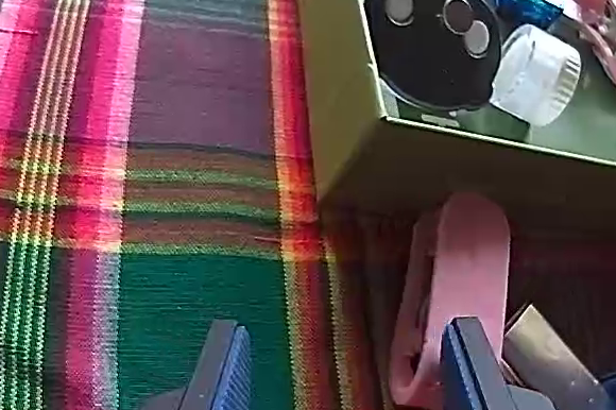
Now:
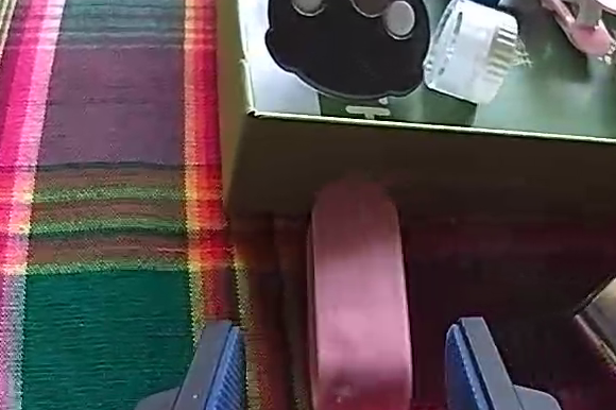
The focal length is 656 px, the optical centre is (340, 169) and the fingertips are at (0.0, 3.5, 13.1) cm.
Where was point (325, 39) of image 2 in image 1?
[409, 49]
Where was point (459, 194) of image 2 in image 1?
[517, 207]
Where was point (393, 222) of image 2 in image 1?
[503, 230]
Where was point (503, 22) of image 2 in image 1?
[570, 54]
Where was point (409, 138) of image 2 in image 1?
[488, 151]
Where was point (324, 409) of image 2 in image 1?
[412, 398]
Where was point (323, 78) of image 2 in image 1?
[408, 85]
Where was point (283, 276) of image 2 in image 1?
[368, 271]
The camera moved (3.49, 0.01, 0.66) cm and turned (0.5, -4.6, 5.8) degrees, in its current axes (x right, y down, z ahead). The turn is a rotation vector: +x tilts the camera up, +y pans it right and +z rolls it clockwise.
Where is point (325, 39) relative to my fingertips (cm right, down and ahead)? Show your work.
In image 1: (409, 49)
Lens distortion: small
Corrected for the turn = (409, 49) rotated by (-0.5, 4.6, -5.8) degrees = (450, 45)
Disparity in x = 450 - 325 = 125 px
Pixels from centre = 450 - 340 = 110 px
Depth = (focal length * move right - pixels from centre * move ahead) / disparity = (656 * 3.49 - 110 * 0.66) / 125 = (2289.44 - 72.6) / 125 = 2216.84 / 125 = 17.7 cm
Right of the camera = (x - centre x) * depth / focal length = (325 - 340) * 17.7 / 656 = -0.4 cm
Down from the camera = (y - centre y) * depth / focal length = (39 - 169) * 17.7 / 656 = -3.5 cm
From the fingertips = (right, down, depth) - fingertips = (-0.4, -3.5, 17.7) - (0.0, 3.5, 13.1) = (-0.4, -7.0, 4.6) cm
If I closed now, would that point be between the fingertips? no
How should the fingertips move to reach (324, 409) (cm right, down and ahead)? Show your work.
In image 1: (412, 398)
Lens distortion: small
Corrected for the turn = (412, 398) rotated by (-0.5, 4.6, -5.8) degrees = (490, 396)
Disparity in x = 490 - 324 = 166 px
Pixels from centre = 490 - 340 = 150 px
Depth = (focal length * move right - pixels from centre * move ahead) / disparity = (656 * 3.49 - 150 * 0.66) / 166 = (2289.44 - 99) / 166 = 2190.44 / 166 = 13.2 cm
Right of the camera: about -0.3 cm
Down from the camera: about 5.1 cm
From the fingertips = (right, down, depth) - fingertips = (-0.3, 5.1, 13.2) - (0.0, 3.5, 13.1) = (-0.3, 1.6, 0.1) cm
If I closed now, would that point be between the fingertips? maybe
